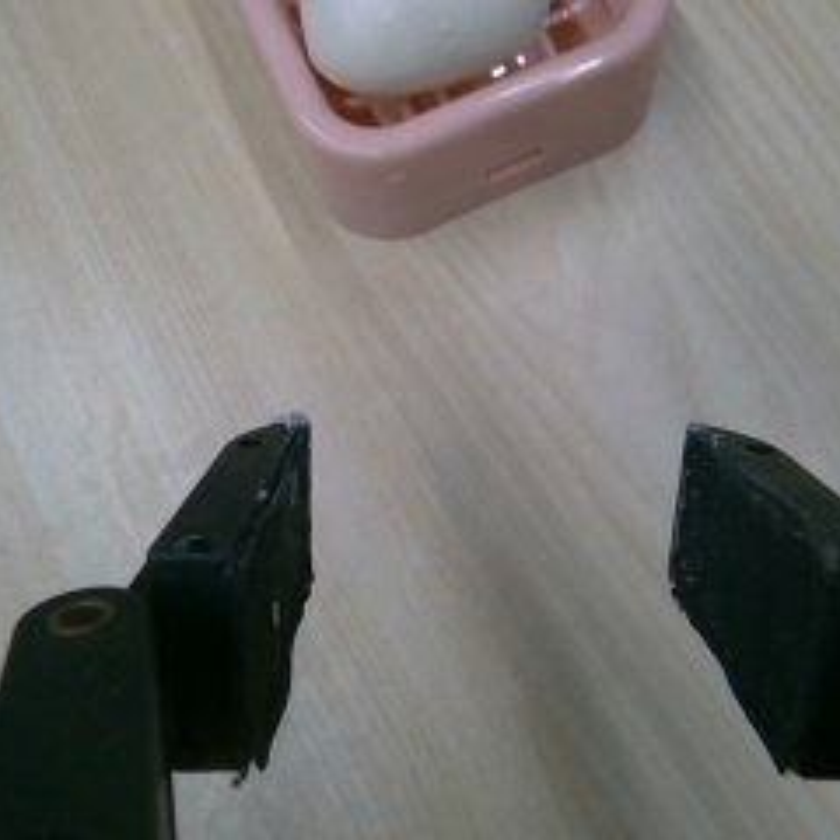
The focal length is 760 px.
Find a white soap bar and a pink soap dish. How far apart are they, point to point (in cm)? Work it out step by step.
White soap bar: pixel (390, 47), depth ≈ 14.6 cm
Pink soap dish: pixel (411, 159), depth ≈ 15.3 cm
Difference in the image plane ≈ 2.0 cm
Depth difference = 15.3 - 14.6 = 0.7 cm
Distance = sqrt(difference in the image plane^2 + depth difference^2) = sqrt(2.0^2 + 0.7^2) = 2.1 cm
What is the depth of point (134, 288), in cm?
18.5
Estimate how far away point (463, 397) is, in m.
0.174
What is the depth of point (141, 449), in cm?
17.8
